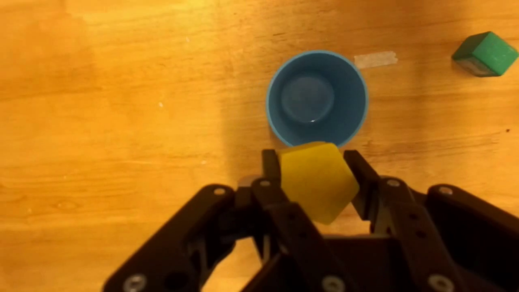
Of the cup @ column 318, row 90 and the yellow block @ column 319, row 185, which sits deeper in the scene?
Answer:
The cup
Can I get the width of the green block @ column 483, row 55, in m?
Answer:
0.043m
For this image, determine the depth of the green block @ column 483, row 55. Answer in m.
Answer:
0.245m
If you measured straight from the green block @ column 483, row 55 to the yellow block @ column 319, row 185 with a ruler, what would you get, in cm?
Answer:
20.8cm
